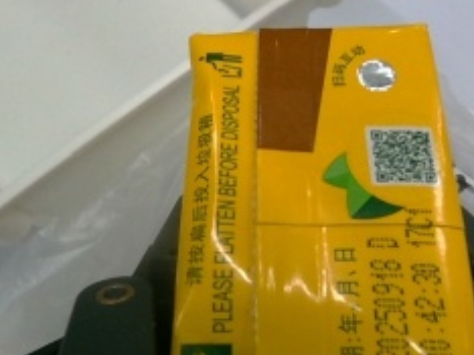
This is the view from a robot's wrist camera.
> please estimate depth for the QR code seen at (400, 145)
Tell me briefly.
Close to 3.1 in.
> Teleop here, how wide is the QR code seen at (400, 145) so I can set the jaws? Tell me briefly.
0.4 in or so.
